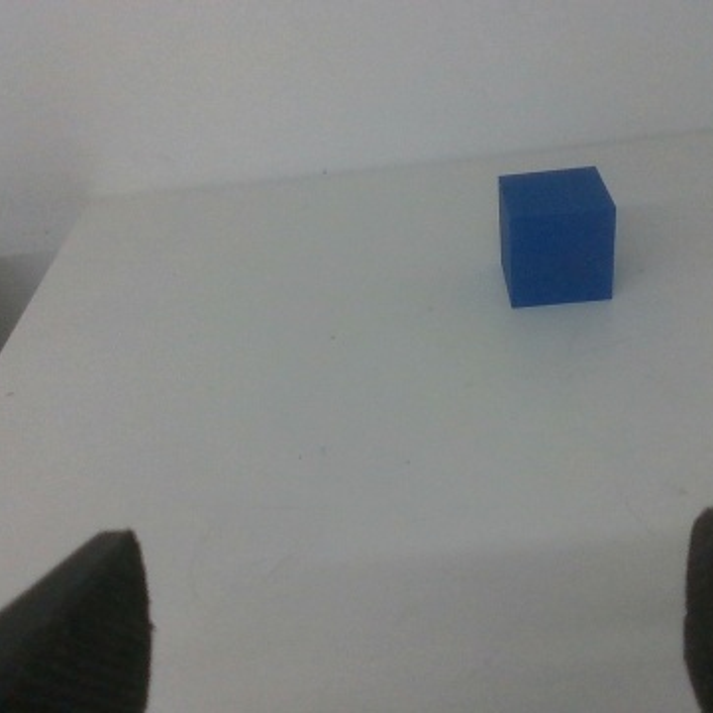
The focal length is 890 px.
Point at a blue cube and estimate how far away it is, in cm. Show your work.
Location: (555, 201)
Opposite edges: (552, 170), (564, 302)
Apparent size = √((564 − 552)² + (302 − 170)²) = 133 px
True size ≈ 6.8 cm
Depth = focal length × true size ÷ apparent size = 890 × 6.8 ÷ 133 = 45.5 cm
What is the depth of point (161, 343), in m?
0.463
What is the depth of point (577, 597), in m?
0.295
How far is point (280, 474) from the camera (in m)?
0.365
